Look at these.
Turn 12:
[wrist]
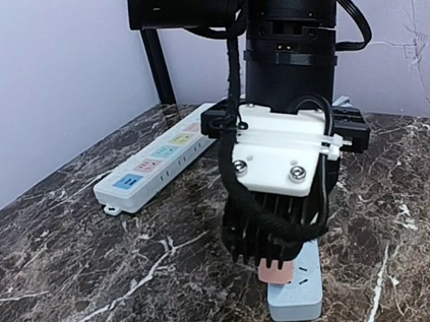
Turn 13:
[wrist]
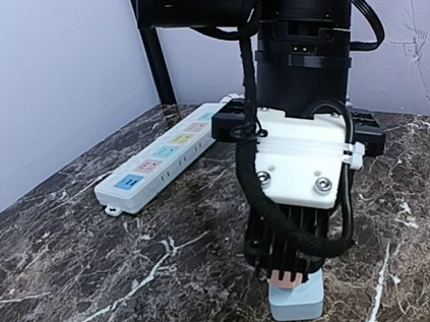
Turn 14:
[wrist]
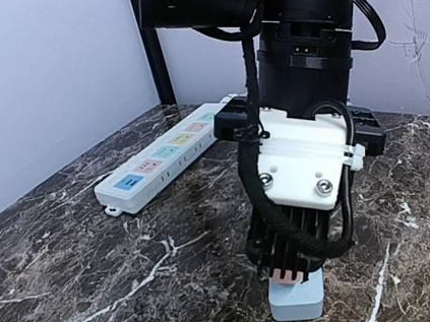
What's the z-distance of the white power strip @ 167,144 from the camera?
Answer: Around 54.8 cm
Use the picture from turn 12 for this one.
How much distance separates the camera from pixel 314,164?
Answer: Around 14.4 cm
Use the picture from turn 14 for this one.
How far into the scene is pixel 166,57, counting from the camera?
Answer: Around 86.1 cm
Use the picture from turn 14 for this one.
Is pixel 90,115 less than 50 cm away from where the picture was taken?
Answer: No
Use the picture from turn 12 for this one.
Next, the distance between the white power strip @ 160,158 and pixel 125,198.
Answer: Around 9.2 cm
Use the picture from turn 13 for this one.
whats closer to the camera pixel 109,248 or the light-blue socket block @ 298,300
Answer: The light-blue socket block @ 298,300
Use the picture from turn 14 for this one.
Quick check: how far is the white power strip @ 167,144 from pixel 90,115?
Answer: Around 27.6 cm
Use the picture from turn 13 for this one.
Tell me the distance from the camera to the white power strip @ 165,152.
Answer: Around 52.1 cm
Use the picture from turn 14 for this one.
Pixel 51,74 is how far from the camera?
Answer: Around 63.4 cm
